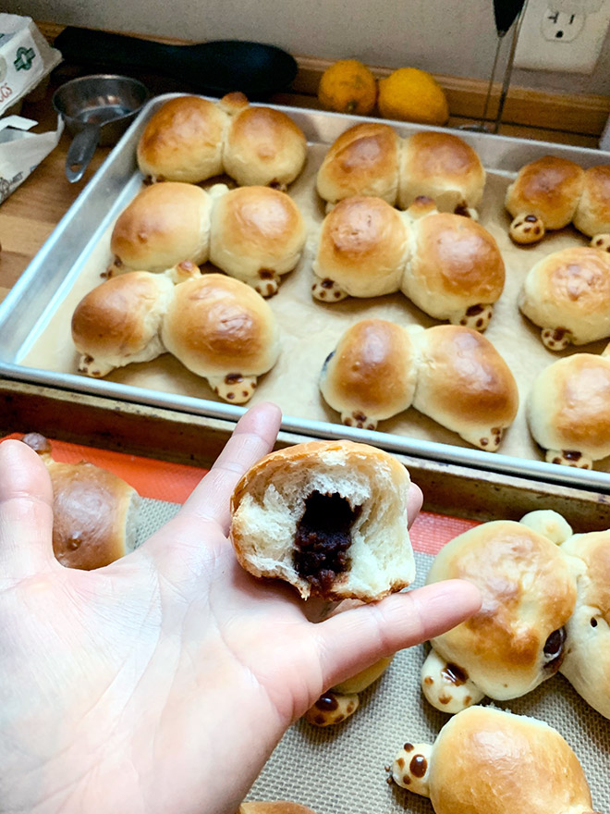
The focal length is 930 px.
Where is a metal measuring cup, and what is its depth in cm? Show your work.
Position in the image: (96, 115)
Endpoints: (66, 177), (122, 76)
Size in pixels = sqrt((122 - 66)^2 + (177 - 76)^2) = 115 px
True size ≈ 8.8 cm
Distance from the camera = focal length * true size / size in pixels = 930 * 8.8 / 115 = 71.2 cm
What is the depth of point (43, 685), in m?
0.35
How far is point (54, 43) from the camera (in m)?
0.72
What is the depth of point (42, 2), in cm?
71.9
